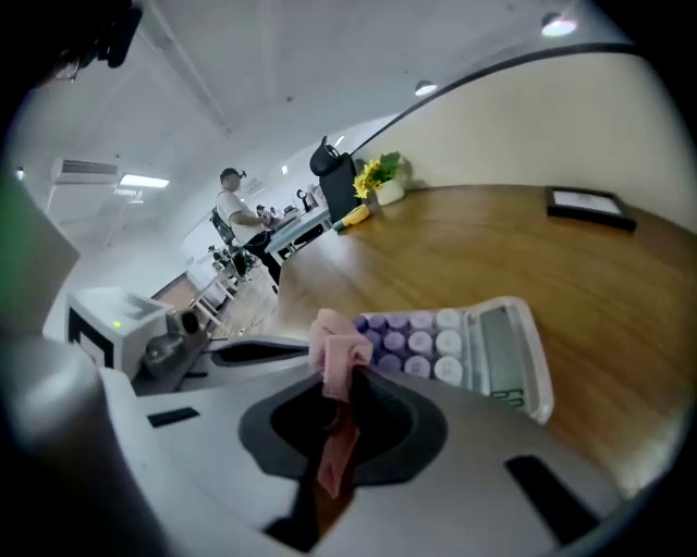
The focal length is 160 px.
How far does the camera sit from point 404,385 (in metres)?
0.07

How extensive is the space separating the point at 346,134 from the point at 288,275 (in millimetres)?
5042

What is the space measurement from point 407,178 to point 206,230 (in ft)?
16.67

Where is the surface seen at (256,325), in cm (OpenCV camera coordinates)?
(-134.1, 63.7, 214.7)

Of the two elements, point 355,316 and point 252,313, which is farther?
point 252,313

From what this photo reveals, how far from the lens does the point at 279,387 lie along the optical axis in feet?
0.22

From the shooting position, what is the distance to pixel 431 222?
308mm

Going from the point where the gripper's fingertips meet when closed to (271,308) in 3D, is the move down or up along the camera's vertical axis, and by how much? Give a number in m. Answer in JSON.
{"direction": "down", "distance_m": 0.354}

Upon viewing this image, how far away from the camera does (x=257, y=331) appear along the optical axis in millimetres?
2010

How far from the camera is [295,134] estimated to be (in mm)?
2937

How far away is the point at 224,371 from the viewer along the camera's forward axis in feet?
0.27

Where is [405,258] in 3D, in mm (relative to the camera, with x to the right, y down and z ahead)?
(90, -38, 256)

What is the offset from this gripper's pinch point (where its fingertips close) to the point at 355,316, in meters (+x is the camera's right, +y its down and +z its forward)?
(0.015, -0.008, 0.105)

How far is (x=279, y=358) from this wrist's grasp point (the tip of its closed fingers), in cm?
4.4

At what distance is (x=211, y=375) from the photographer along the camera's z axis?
7.4cm

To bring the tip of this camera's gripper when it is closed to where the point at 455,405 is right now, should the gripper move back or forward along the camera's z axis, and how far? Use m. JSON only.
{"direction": "back", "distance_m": 0.059}

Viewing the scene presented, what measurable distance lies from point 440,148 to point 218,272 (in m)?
5.07

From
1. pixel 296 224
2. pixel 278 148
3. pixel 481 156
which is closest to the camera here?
pixel 481 156

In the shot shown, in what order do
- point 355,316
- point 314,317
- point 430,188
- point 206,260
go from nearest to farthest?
point 355,316
point 314,317
point 430,188
point 206,260

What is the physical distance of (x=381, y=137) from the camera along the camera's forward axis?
53.9 cm

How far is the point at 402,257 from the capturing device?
262 millimetres

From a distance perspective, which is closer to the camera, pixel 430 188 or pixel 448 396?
pixel 448 396

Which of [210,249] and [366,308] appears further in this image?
[210,249]

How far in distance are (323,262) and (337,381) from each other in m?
0.36

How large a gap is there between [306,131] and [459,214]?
4472 mm

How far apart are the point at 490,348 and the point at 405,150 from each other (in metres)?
0.68

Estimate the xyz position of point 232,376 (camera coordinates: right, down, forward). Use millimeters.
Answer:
(-70, 57, 79)
